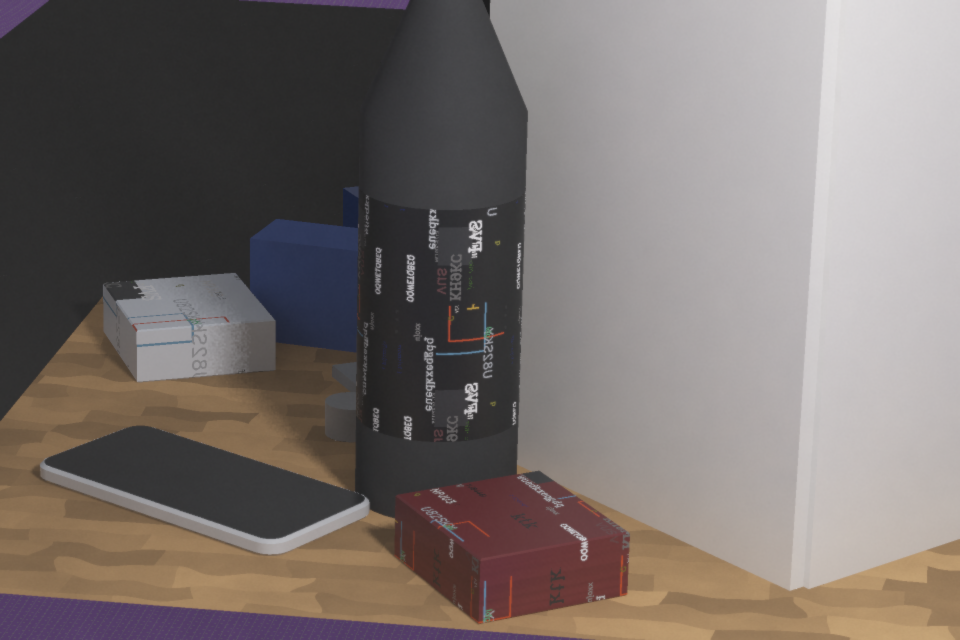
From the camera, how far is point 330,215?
6.077 ft

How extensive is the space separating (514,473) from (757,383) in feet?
0.48

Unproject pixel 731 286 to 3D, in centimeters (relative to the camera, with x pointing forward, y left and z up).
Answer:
(131.6, -11.0, 1.5)

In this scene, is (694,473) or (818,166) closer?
(818,166)

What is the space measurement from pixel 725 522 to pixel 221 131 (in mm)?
773

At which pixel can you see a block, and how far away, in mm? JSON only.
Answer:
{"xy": [308, 282], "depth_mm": 1606}

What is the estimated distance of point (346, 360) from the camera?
5.241ft

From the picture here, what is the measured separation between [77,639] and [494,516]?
5.788 ft

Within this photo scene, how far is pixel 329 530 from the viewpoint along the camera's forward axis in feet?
4.49

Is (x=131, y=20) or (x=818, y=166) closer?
(x=818, y=166)

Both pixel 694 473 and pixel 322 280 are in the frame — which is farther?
pixel 322 280

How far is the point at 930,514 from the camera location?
1366 mm

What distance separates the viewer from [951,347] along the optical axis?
134.4cm

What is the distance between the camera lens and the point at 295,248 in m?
1.60

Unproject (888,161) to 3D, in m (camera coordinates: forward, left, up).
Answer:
(1.284, -0.174, 0.067)

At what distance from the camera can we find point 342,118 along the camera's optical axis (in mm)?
2074

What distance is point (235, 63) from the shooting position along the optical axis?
221.7 centimetres

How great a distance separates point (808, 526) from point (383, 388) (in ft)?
0.67
